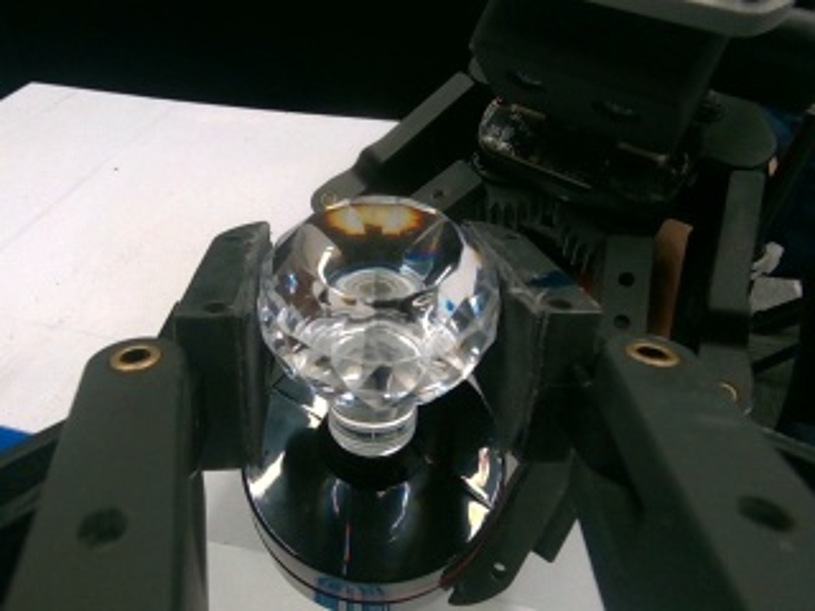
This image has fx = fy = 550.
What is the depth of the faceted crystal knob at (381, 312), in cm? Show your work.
Actual span ~ 3.4 cm
Edge pixels: (293, 376), (476, 245)
Span in pixels = sqrt((476 - 293)**2 + (376 - 245)**2) = 225 px
Depth = focal length * actual span / span in pixels = 550 * 3.4 / 225 = 8.3 cm
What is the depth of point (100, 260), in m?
0.310
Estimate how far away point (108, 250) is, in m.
0.317
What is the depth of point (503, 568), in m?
0.110
